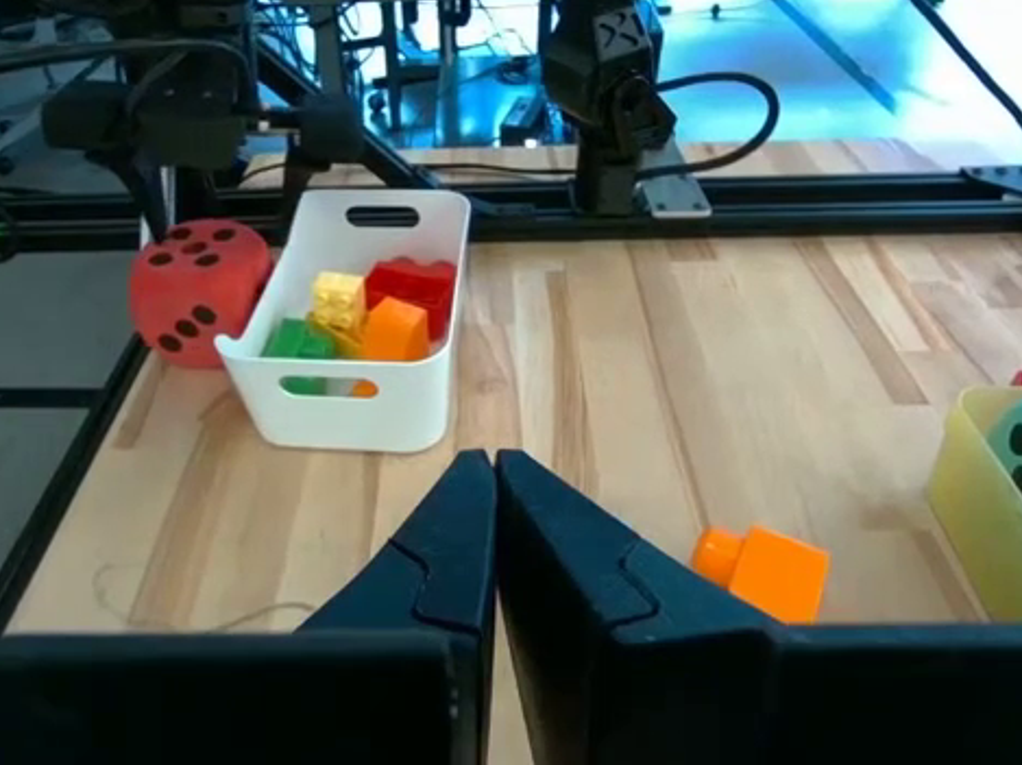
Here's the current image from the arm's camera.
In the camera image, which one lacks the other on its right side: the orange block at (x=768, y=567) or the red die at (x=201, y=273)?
the orange block
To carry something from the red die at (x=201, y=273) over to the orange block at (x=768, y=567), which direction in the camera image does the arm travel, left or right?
right
